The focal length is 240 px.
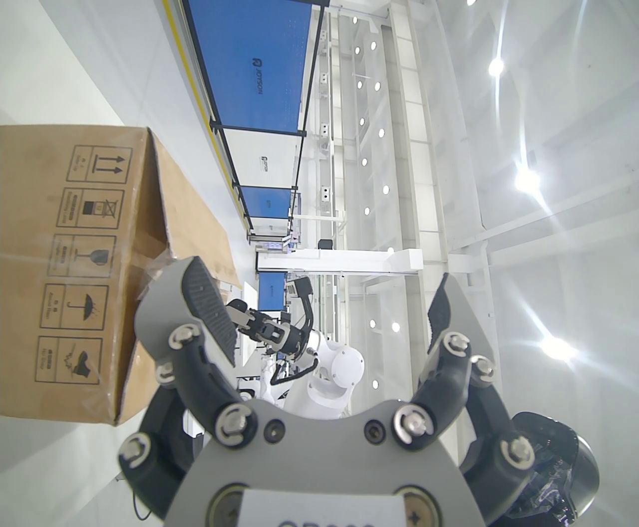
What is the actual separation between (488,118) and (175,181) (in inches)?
210.55

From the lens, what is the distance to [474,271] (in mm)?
4495

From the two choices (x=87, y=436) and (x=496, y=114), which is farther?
(x=496, y=114)

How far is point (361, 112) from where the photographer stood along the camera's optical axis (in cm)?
706.2

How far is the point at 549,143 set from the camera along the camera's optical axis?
3.10 m

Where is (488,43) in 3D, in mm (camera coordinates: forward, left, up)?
(3745, -2799, 3804)

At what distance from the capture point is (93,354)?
160 millimetres

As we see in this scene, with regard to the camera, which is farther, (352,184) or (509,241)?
(352,184)

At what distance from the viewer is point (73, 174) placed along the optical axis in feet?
0.58

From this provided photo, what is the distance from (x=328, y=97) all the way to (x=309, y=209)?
10.979ft

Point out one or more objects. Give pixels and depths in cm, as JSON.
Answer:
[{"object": "box", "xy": [75, 260], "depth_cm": 16.8}]

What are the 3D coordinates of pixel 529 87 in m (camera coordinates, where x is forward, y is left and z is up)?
(3.238, -3.021, 2.623)

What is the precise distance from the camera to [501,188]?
3845 millimetres

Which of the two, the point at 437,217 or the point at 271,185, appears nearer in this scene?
the point at 271,185

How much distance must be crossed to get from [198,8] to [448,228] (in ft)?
16.41

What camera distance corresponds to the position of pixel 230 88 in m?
2.42

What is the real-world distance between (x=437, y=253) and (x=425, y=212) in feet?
3.00

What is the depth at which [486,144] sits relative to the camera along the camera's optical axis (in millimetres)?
4052
